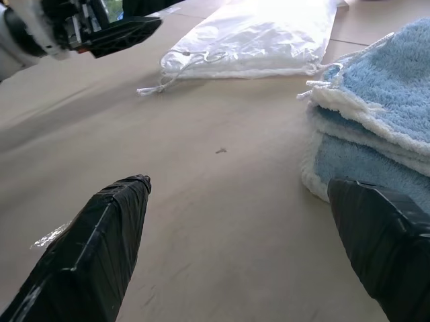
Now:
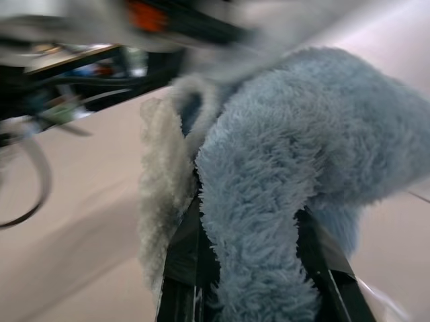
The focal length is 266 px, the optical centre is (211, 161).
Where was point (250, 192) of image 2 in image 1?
out of view
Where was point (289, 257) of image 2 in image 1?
out of view
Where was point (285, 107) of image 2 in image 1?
out of view
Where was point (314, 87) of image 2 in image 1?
out of view
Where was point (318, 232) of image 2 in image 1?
on the gripper
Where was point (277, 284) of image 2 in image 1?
out of view
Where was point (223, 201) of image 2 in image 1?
out of view
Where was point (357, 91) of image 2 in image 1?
out of view
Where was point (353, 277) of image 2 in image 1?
on the gripper
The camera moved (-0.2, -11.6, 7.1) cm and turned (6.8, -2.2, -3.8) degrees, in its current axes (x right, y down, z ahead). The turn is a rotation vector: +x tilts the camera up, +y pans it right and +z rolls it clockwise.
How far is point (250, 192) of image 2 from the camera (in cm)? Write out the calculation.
Same point in image 1: out of view, so can't triangulate
Depth ≈ 6.2 cm
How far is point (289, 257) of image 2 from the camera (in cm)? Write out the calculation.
Same point in image 1: out of view, so can't triangulate
Depth ≈ 5.9 cm
